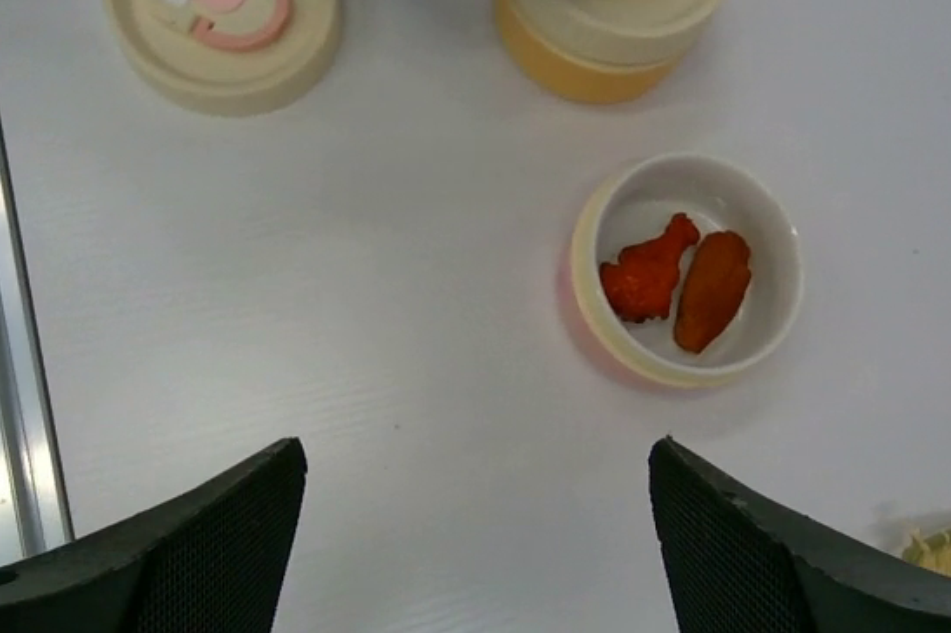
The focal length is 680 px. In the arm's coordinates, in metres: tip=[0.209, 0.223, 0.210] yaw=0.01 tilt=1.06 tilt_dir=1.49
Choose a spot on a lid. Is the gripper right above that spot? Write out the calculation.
Lid: pixel (228, 26)
Spot straight below the gripper: (409, 473)
Offset right in the image ~ -0.100 m
Offset up in the image ~ 0.224 m
Image right, in the arm's axes = (cos(yaw), sin(yaw)) = (cos(0.01), sin(0.01)) = (1.000, 0.010)
Image up, in the arm's axes = (-sin(yaw), cos(yaw)) = (-0.010, 1.000)
Move = offset right * image right + offset up * image up = -0.100 * (1.000, 0.010) + 0.224 * (-0.010, 1.000) = (-0.102, 0.223) m
Goal = tip + move = (0.209, 0.223) + (-0.102, 0.223) = (0.107, 0.446) m
Length of the move = sqrt((-0.102)**2 + 0.223**2) = 0.245 m
Lined up (within 0.02 m)? 0.245 >= 0.02, so no
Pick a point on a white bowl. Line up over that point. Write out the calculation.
White bowl: pixel (633, 206)
Spot straight below the gripper: (409, 473)
Offset right in the image ~ 0.110 m
Offset up in the image ~ 0.138 m
Image right, in the arm's axes = (cos(yaw), sin(yaw)) = (cos(0.01), sin(0.01)) = (1.000, 0.010)
Image up, in the arm's axes = (-sin(yaw), cos(yaw)) = (-0.010, 1.000)
Move = offset right * image right + offset up * image up = 0.110 * (1.000, 0.010) + 0.138 * (-0.010, 1.000) = (0.109, 0.139) m
Goal = tip + move = (0.209, 0.223) + (0.109, 0.139) = (0.318, 0.362) m
Length of the move = sqrt(0.109**2 + 0.139**2) = 0.177 m
Already lined up (within 0.02 m)? 0.177 >= 0.02, so no
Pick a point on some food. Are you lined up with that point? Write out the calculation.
Food: pixel (718, 279)
Spot straight below the gripper: (409, 473)
Offset right in the image ~ 0.152 m
Offset up in the image ~ 0.098 m
Image right, in the arm's axes = (cos(yaw), sin(yaw)) = (cos(0.01), sin(0.01)) = (1.000, 0.010)
Image up, in the arm's axes = (-sin(yaw), cos(yaw)) = (-0.010, 1.000)
Move = offset right * image right + offset up * image up = 0.152 * (1.000, 0.010) + 0.098 * (-0.010, 1.000) = (0.151, 0.100) m
Goal = tip + move = (0.209, 0.223) + (0.151, 0.100) = (0.360, 0.323) m
Length of the move = sqrt(0.151**2 + 0.100**2) = 0.181 m
Lined up (within 0.02 m)? 0.181 >= 0.02, so no
